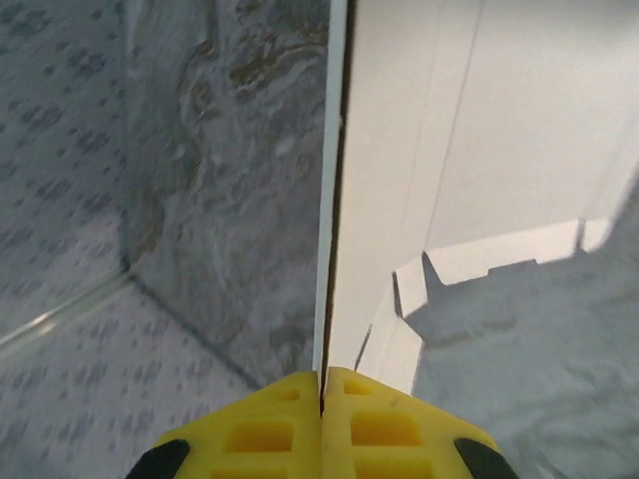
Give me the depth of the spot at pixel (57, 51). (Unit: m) 0.487 meters
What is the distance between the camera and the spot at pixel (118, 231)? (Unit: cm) 76.3 centimeters
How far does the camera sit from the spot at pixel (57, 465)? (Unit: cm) 60.7 centimeters
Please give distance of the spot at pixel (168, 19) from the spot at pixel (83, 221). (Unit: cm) 37.3 centimeters
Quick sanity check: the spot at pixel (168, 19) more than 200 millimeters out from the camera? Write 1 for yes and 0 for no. 1
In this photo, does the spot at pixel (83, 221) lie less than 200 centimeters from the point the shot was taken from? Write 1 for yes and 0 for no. 1
